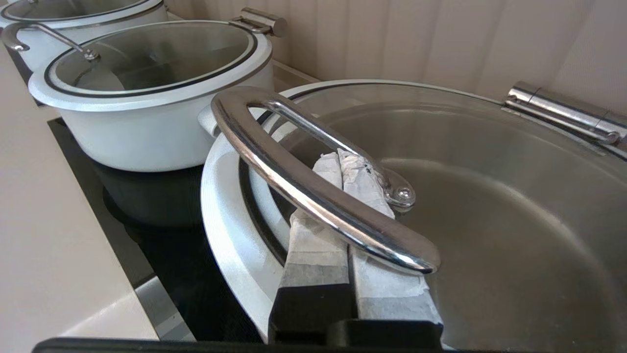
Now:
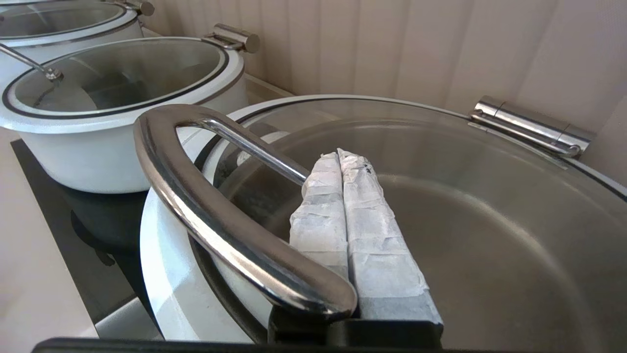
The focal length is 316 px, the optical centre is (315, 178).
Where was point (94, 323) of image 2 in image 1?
[134, 291]
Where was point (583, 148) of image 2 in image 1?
[622, 135]
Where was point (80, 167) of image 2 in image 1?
[115, 145]
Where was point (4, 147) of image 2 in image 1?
[42, 126]
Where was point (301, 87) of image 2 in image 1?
[327, 72]
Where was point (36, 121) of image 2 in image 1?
[78, 100]
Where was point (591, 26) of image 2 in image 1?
out of view
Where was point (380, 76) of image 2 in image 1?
[409, 61]
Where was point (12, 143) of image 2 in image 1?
[48, 122]
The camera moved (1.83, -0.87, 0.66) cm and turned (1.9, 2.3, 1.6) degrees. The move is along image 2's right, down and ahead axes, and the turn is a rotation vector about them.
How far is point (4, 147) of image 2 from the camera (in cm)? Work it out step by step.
In image 1: (42, 126)
Lens distortion: small
Corrected for the turn = (42, 126) rotated by (-1.9, -2.3, -1.6) degrees = (19, 143)
Disparity in x = 19 − 4 = 15 px
Pixels from centre = 19 − 315 = -296 px
Depth = (focal length × move right − pixels from centre × move ahead) / disparity = (316 × 1.83 − (-296) × 0.66) / 15 = (578.28 − (-195.36)) / 15 = 773.64 / 15 = 51.6 cm
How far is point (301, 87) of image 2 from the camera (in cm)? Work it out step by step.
In image 1: (327, 72)
Lens distortion: small
Corrected for the turn = (327, 72) rotated by (-1.9, -2.3, -1.6) degrees = (311, 83)
Disparity in x = 311 − 301 = 10 px
Pixels from centre = 311 − 315 = -4 px
Depth = (focal length × move right − pixels from centre × move ahead) / disparity = (316 × 1.83 − (-4) × 0.66) / 10 = (578.28 − (-2.64)) / 10 = 580.92 / 10 = 58.1 cm
